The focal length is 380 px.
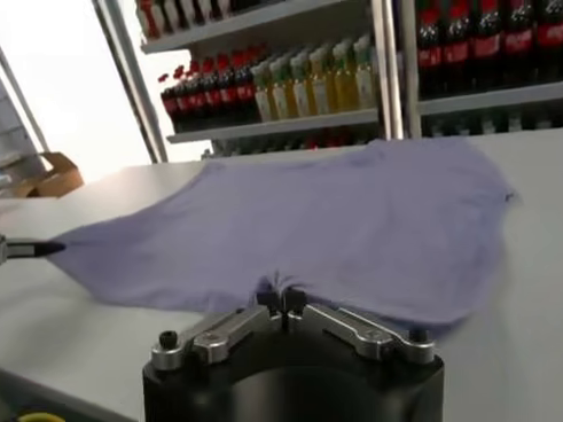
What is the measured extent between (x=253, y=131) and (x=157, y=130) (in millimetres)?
1276

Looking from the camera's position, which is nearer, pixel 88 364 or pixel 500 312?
pixel 500 312

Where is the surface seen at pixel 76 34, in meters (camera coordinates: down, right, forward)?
(-1.073, -1.254, 2.283)

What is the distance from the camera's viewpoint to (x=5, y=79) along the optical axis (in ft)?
9.062

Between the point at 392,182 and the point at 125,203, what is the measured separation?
0.523 meters

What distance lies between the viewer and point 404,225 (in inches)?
17.78

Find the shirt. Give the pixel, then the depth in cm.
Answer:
(336, 219), 50.3 cm

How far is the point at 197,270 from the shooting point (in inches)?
18.51

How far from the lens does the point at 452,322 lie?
0.313 metres

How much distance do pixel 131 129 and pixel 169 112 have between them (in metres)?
1.111

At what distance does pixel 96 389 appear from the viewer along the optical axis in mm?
335

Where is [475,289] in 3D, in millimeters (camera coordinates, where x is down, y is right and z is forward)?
(70, 172, 340)

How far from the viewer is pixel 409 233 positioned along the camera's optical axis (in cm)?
43.5

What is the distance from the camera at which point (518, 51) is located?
987 millimetres

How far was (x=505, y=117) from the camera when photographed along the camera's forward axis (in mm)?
1217

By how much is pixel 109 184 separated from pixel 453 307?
81.9 cm

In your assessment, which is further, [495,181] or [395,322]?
[495,181]

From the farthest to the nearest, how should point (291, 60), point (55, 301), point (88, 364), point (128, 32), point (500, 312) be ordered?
point (128, 32) > point (291, 60) > point (55, 301) > point (88, 364) > point (500, 312)
